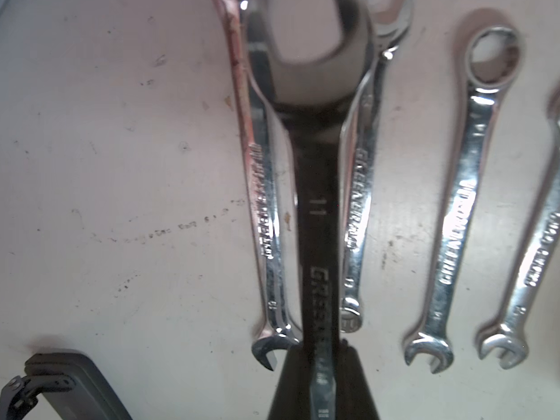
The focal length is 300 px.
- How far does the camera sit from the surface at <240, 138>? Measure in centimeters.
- 15.1 centimeters from the camera.
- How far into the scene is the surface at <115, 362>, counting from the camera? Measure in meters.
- Depth: 0.262 meters.
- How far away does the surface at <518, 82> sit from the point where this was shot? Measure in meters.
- About 0.106 meters from the camera.
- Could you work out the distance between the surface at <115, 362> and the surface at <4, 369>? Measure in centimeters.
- My estimate is 12.0 centimeters.
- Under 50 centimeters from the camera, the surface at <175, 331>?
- Yes.
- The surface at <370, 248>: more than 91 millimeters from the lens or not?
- Yes.
